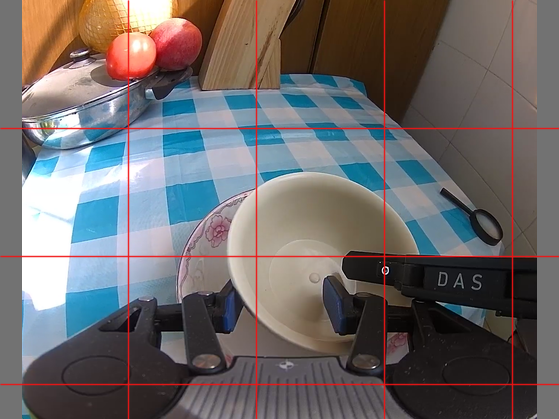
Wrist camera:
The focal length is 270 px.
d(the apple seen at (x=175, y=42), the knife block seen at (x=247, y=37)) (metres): 0.16
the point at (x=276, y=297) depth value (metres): 0.15
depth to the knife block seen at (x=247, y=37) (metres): 0.42
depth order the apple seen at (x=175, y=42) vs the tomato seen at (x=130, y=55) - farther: apple
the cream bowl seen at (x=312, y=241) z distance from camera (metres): 0.18
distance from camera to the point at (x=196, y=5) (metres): 0.39
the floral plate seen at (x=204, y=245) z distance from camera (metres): 0.19
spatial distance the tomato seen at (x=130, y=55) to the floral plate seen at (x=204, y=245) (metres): 0.25
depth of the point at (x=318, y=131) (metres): 0.42
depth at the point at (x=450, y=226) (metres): 0.32
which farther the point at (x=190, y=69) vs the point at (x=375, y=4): point at (x=375, y=4)
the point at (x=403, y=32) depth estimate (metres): 0.55
